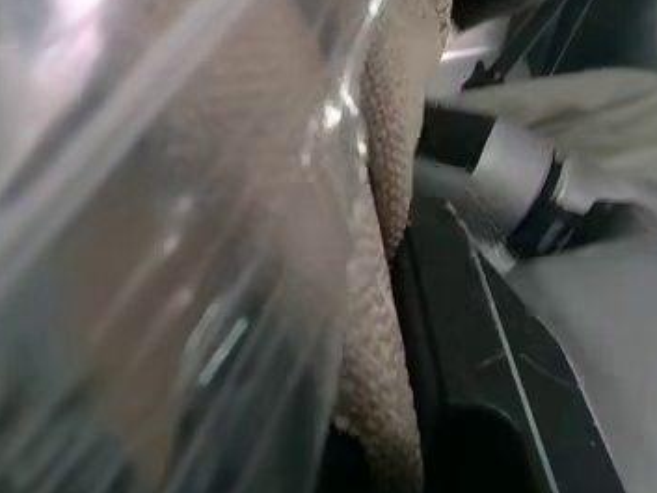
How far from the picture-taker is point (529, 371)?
6.6 cm

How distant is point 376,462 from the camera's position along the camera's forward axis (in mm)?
65

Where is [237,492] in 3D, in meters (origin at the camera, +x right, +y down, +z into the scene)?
(-0.008, 0.021, 0.064)

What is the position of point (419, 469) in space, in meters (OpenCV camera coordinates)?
(0.007, 0.018, 0.063)

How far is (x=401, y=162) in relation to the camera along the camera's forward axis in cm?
7.3

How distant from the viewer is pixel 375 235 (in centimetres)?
6.9

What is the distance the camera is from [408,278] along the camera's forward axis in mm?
72

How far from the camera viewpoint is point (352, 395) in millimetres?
65

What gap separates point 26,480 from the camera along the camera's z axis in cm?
9.3

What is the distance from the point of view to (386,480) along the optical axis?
0.06 meters

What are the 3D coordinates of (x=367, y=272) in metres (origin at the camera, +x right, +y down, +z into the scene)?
(0.003, 0.002, 0.067)

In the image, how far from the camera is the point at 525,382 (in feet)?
0.21
